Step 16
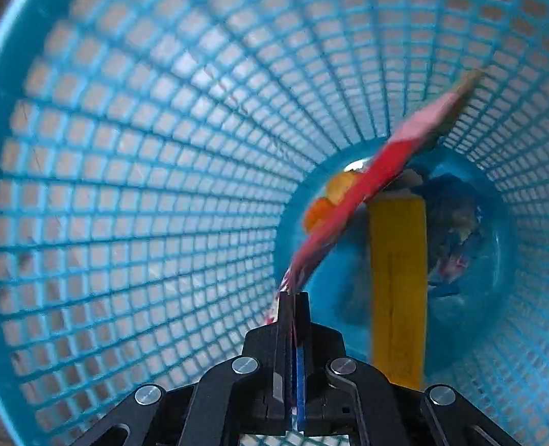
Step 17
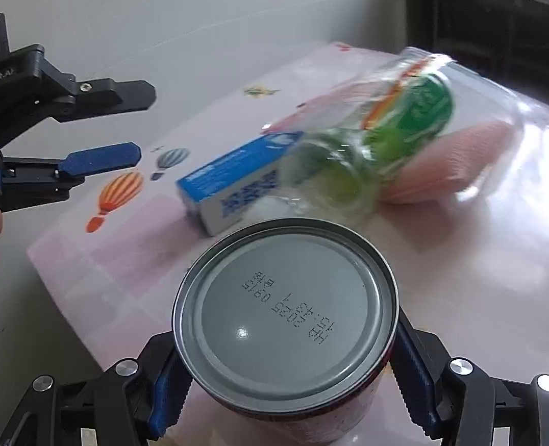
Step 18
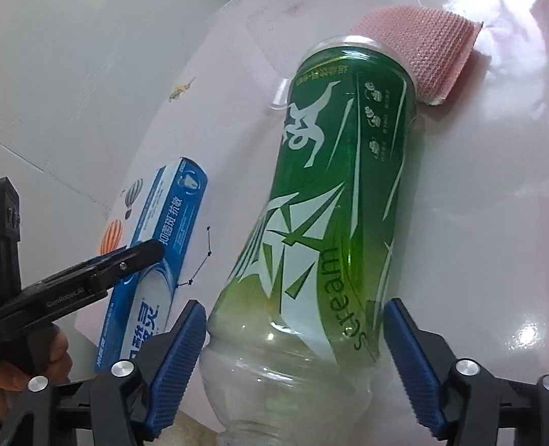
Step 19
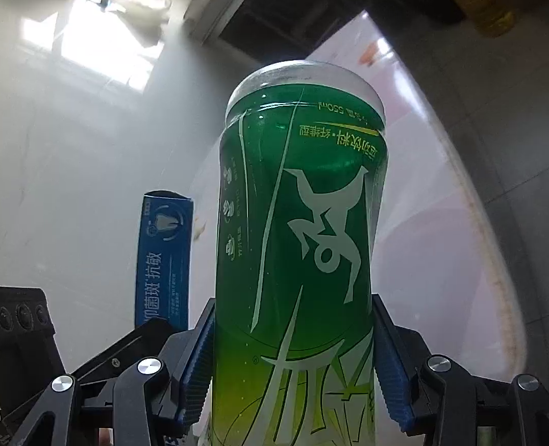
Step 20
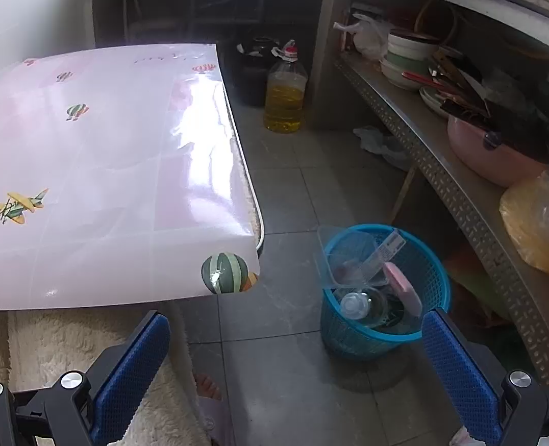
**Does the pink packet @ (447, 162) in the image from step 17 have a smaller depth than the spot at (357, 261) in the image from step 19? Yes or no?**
no

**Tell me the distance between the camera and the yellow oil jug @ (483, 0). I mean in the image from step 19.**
59.2 cm

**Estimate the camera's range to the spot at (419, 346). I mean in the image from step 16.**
13.3 cm

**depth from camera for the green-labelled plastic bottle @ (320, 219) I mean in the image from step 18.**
12.7 cm

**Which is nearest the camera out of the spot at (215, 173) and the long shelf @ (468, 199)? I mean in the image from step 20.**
the spot at (215, 173)

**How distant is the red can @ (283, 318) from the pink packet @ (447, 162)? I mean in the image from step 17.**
18.7 cm

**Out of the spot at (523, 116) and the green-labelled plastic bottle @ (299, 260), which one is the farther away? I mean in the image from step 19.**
the spot at (523, 116)

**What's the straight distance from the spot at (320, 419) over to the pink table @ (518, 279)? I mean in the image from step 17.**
22.6 cm

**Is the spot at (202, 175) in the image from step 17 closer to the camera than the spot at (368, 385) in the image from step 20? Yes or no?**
yes

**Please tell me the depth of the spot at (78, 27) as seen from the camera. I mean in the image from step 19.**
78.7 cm

